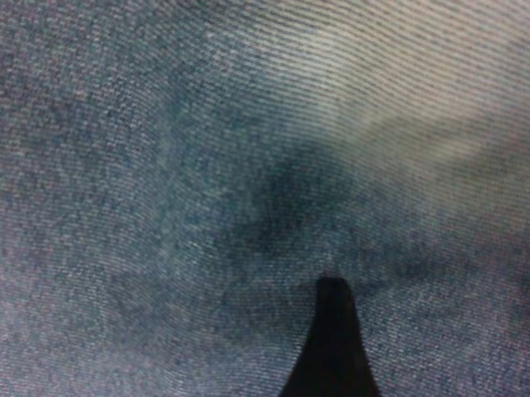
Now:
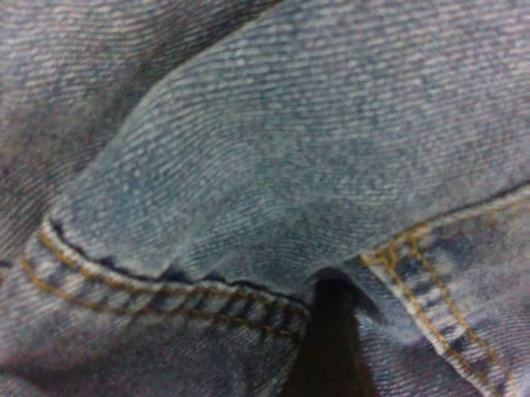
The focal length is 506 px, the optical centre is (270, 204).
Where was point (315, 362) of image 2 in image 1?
on the gripper
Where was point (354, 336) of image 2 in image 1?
on the gripper
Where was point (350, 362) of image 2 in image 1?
on the gripper
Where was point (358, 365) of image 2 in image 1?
on the gripper
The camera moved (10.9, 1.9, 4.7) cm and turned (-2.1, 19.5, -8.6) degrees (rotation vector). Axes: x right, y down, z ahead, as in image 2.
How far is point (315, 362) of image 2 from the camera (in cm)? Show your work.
In image 1: it moves with the camera, so can't triangulate
Depth by eye ≈ 8.8 cm
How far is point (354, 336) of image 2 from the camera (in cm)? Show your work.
In image 1: it moves with the camera, so can't triangulate
Depth by eye ≈ 9.8 cm
